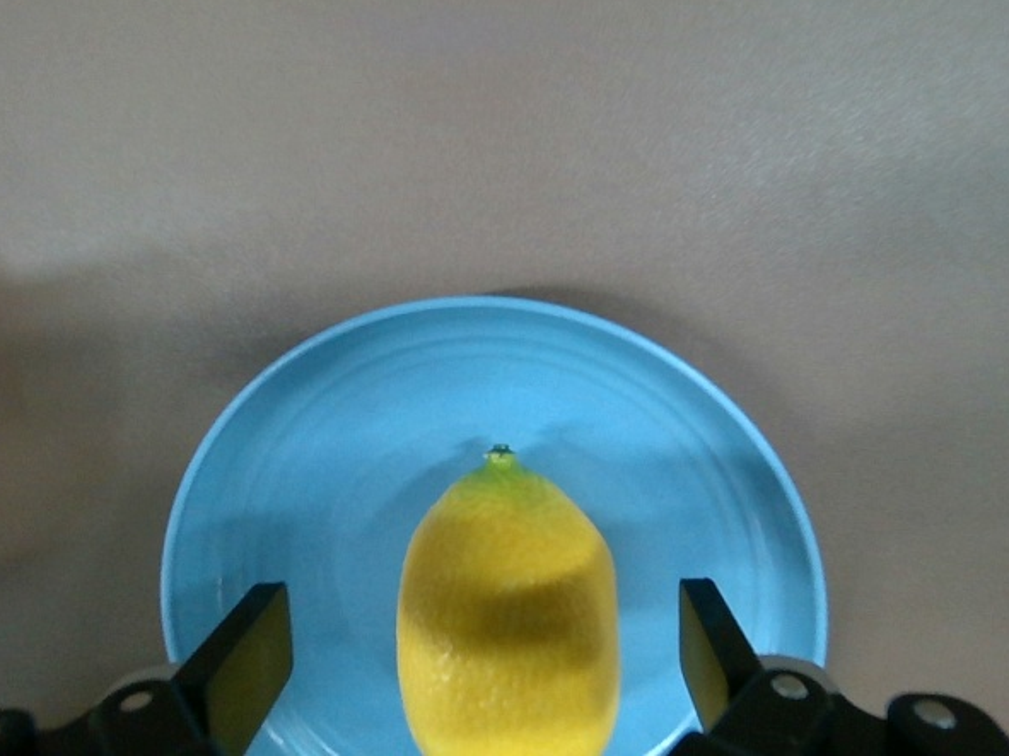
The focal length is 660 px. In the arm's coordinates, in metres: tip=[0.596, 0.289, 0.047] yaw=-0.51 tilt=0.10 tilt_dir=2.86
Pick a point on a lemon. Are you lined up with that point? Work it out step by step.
Lemon: pixel (509, 657)
Going straight down, the gripper lands at: (486, 589)
Error right in the image ≈ 0.006 m
Error up in the image ≈ -0.014 m
Image right, in the arm's axes = (cos(yaw), sin(yaw)) = (cos(-0.51), sin(-0.51)) = (0.873, -0.488)
Image up, in the arm's axes = (-sin(yaw), cos(yaw)) = (0.488, 0.873)
Move = error right · image right + error up · image up = 0.006 · (0.873, -0.488) + (-0.014) · (0.488, 0.873) = (-0.002, -0.015) m
New position = tip + move = (0.596, 0.289) + (-0.002, -0.015) = (0.594, 0.274) m
Length of the move = √((-0.002)² + (-0.015)²) = 0.015 m
Lined up (within 0.02 m)? 0.015 < 0.02, so yes
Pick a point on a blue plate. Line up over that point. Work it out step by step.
Blue plate: pixel (308, 490)
Going straight down, the gripper lands at: (486, 589)
Error right in the image ≈ -0.064 m
Error up in the image ≈ 0.009 m
Image right, in the arm's axes = (cos(yaw), sin(yaw)) = (cos(-0.51), sin(-0.51)) = (0.873, -0.488)
Image up, in the arm's axes = (-sin(yaw), cos(yaw)) = (0.488, 0.873)
Move = error right · image right + error up · image up = -0.064 · (0.873, -0.488) + 0.009 · (0.488, 0.873) = (-0.051, 0.039) m
New position = tip + move = (0.596, 0.289) + (-0.051, 0.039) = (0.545, 0.328) m
Length of the move = √((-0.051)² + 0.039²) = 0.064 m
Already lined up (within 0.02 m)? 0.064 ≥ 0.02, so no
